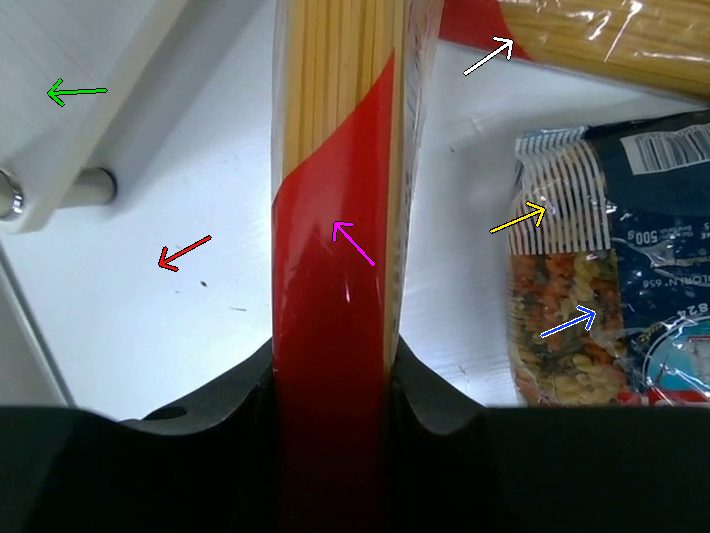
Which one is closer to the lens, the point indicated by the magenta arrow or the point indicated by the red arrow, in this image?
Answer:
the point indicated by the magenta arrow
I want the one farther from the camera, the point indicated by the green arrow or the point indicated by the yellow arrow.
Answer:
the point indicated by the green arrow
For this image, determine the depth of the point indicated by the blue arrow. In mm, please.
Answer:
190 millimeters
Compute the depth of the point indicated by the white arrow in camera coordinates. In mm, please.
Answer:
205 millimeters
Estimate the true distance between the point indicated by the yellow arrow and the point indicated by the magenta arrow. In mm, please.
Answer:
128 millimeters
